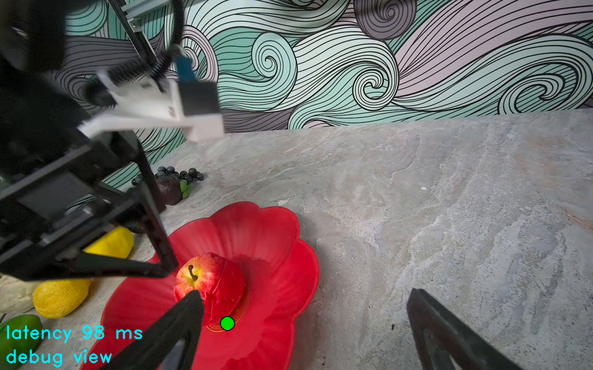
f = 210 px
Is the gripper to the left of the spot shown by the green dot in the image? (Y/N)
N

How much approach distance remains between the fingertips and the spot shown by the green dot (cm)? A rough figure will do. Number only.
9

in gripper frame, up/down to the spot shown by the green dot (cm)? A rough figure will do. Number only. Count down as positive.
+16

